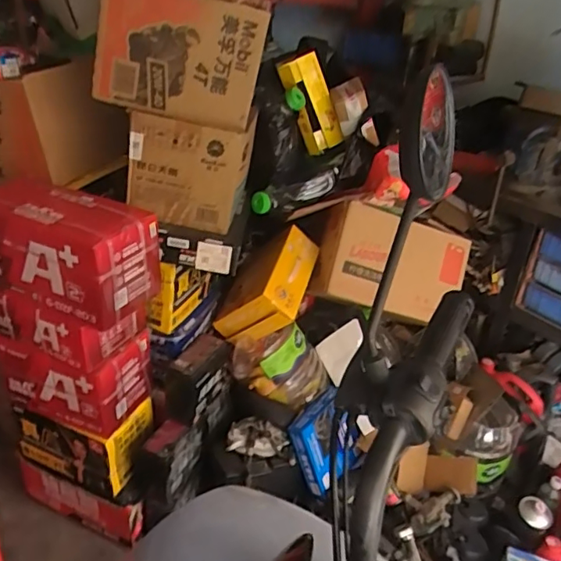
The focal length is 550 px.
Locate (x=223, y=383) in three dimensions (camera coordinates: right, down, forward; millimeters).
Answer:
(-176, 315, 1674)

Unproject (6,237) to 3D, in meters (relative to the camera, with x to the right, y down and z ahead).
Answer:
(-0.607, -0.094, 1.212)

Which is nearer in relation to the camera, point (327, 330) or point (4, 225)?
point (4, 225)

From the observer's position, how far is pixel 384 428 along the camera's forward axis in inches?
18.19

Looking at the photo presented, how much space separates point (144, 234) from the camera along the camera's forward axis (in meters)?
1.214

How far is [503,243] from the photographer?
2.144m

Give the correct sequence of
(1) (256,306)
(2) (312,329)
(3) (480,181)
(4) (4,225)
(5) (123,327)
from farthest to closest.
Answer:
(3) (480,181)
(2) (312,329)
(1) (256,306)
(5) (123,327)
(4) (4,225)

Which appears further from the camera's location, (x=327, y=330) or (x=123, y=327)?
(x=327, y=330)

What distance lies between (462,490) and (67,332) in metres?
1.199

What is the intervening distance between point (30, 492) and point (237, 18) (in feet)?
4.961

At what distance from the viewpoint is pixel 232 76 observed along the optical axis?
1.300 meters

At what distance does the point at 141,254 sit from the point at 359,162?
76.7cm

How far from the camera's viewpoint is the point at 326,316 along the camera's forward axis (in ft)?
6.902

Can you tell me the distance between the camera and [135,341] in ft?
4.683

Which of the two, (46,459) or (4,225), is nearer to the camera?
(4,225)

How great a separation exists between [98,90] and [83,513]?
118.8 centimetres

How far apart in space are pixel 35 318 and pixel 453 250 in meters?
1.265

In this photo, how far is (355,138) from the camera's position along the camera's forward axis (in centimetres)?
165.6

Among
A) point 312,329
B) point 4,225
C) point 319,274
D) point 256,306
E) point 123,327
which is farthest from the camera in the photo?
point 312,329

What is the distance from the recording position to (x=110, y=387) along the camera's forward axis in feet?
4.435

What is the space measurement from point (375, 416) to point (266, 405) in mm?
1285

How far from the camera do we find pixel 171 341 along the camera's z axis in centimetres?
149.9

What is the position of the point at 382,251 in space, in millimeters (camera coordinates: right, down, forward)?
(321, -90, 1722)
